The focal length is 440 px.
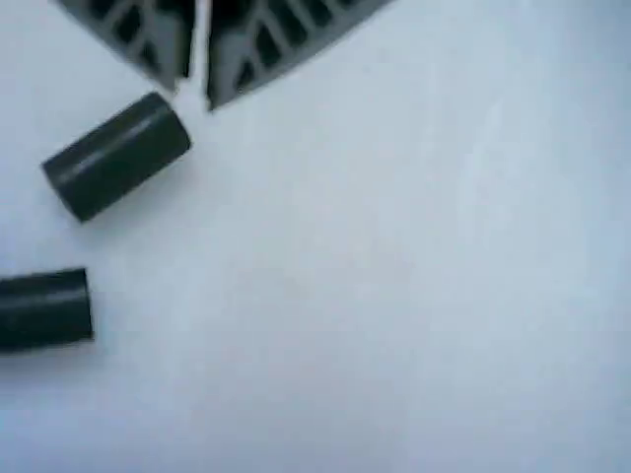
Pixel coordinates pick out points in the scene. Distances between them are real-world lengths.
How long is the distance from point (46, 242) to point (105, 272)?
4.3 cm

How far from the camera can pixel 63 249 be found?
0.287 metres

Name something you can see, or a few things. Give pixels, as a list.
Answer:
- sleeve [117,156]

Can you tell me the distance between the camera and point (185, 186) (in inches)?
11.07

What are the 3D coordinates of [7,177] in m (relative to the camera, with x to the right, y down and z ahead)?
(-0.207, -0.038, 0.289)

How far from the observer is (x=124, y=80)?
0.925ft

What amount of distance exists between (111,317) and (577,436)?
296 mm

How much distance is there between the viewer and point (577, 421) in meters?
0.267

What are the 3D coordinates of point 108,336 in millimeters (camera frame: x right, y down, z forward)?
(-139, 64, 285)

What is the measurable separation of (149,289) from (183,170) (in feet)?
0.257

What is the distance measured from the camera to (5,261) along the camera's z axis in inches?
11.38

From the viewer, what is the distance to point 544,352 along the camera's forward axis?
0.267 metres

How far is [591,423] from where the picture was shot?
0.266 meters

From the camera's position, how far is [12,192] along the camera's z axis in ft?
0.947
